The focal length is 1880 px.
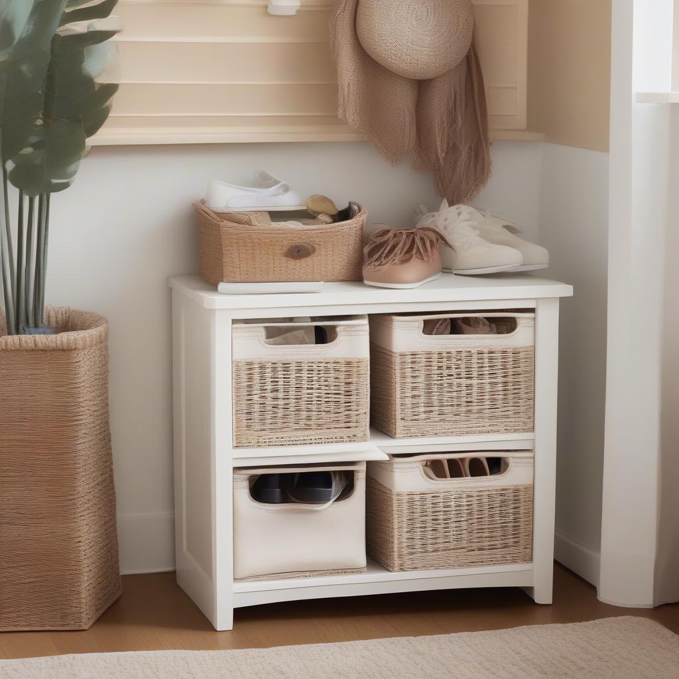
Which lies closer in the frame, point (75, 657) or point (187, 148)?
point (75, 657)

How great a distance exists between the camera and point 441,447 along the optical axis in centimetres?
391

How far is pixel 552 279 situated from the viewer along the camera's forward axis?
14.6 ft

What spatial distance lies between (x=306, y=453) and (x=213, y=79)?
97cm

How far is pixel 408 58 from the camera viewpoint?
416 centimetres

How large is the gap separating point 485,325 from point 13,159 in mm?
1034

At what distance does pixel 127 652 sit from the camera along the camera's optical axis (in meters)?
3.61

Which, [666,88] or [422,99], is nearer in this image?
[666,88]

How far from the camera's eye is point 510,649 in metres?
3.64

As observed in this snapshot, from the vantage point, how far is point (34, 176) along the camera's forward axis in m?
3.77

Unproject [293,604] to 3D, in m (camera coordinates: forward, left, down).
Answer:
(4.05, 0.10, 0.57)

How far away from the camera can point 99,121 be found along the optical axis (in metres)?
3.86

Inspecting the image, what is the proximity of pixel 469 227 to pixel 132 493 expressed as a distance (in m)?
1.02

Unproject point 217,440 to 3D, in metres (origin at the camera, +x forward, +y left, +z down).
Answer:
(3.69, 0.24, 0.20)

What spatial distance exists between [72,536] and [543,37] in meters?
1.69

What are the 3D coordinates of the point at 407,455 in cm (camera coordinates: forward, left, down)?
(397, -14, 24)

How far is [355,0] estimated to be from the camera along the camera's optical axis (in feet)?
13.7

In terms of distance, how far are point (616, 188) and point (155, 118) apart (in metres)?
1.08

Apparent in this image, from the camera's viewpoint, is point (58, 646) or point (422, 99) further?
point (422, 99)

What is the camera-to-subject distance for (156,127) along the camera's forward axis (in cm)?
423

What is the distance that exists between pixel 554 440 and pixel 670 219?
54 centimetres
